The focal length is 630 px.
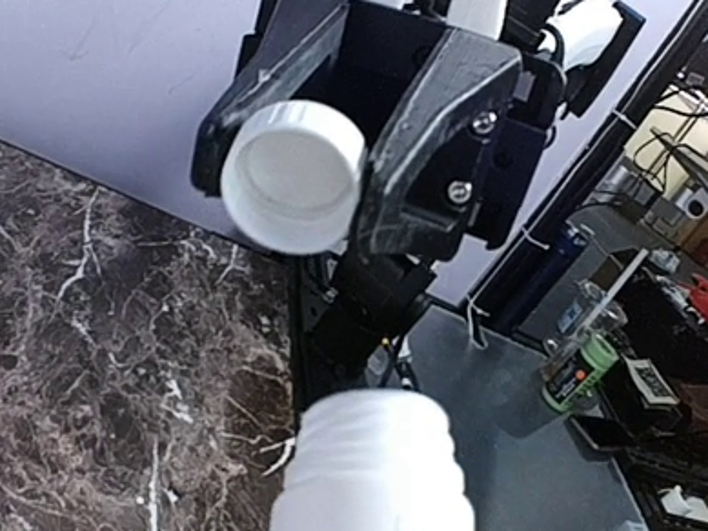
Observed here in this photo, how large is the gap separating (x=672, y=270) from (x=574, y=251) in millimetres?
3629

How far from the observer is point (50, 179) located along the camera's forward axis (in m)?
0.598

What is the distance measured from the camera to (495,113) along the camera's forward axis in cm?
16.1

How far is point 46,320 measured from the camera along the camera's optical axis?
0.452m

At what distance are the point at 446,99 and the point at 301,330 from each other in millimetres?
512

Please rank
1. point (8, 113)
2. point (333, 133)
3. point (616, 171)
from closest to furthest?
point (333, 133) → point (8, 113) → point (616, 171)

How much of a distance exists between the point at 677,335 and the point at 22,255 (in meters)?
3.482

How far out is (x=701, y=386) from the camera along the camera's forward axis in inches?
128.38

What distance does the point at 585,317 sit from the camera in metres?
0.929

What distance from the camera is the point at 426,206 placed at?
175 millimetres

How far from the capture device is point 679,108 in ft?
2.530

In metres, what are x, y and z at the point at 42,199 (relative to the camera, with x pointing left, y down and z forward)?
(0.309, -0.067, 0.566)

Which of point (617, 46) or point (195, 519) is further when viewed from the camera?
point (617, 46)

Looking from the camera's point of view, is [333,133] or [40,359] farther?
[40,359]

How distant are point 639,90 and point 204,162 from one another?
74.4 centimetres

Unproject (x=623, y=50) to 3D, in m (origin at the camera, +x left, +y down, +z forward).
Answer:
(-0.234, -0.189, 0.489)

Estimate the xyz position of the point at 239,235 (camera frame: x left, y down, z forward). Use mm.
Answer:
(143, -38, 771)

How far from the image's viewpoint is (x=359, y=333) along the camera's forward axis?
58.1 centimetres

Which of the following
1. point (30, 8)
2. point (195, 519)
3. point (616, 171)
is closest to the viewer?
point (195, 519)

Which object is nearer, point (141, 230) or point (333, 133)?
point (333, 133)

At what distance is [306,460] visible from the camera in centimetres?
9.1

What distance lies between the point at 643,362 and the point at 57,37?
333.2 cm

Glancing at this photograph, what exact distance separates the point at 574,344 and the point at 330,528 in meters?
0.807
